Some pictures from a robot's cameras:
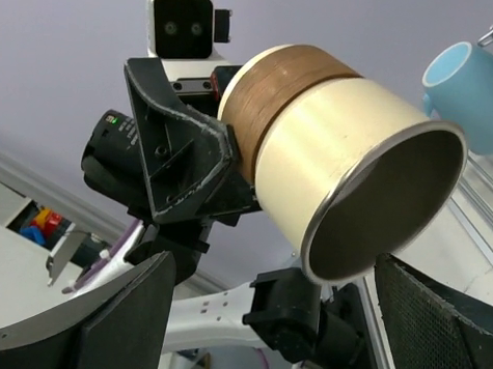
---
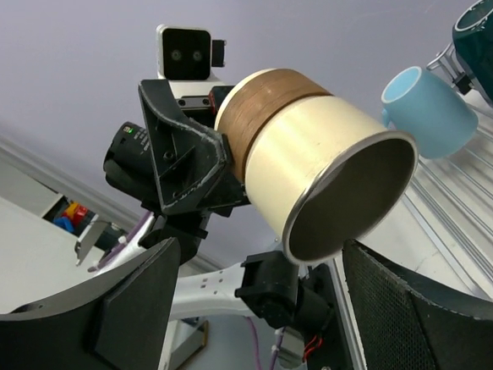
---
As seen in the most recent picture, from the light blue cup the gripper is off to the left.
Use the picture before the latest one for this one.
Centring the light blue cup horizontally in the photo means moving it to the left.
